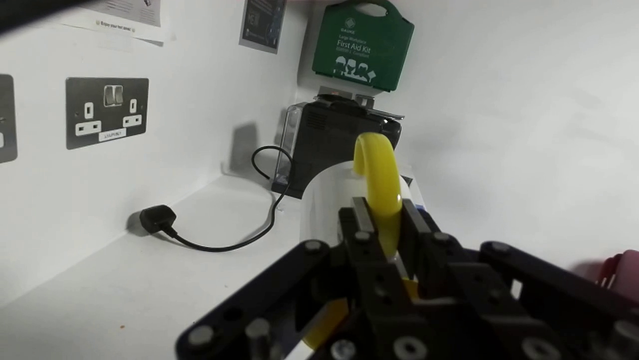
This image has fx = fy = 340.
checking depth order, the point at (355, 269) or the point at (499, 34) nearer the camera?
The point at (355, 269)
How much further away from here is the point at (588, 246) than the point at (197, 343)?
1.35 m
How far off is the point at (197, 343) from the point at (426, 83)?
1.44 m
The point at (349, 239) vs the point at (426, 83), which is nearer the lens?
The point at (349, 239)
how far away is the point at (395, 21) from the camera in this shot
1.27 m
